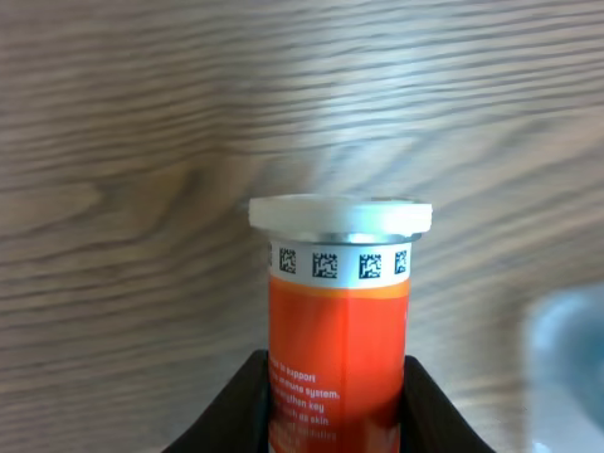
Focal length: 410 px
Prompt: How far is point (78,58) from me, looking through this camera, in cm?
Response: approximately 15.6cm

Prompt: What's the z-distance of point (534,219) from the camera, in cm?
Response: approximately 17.5cm

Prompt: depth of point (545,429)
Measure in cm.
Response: approximately 19.9cm

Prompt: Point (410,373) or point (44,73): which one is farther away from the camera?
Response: point (44,73)

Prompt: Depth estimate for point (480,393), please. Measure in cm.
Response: approximately 19.3cm

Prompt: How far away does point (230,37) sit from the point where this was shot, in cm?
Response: approximately 15.6cm

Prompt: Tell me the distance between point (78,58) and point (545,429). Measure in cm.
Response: approximately 26.9cm

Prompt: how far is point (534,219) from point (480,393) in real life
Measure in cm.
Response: approximately 8.8cm

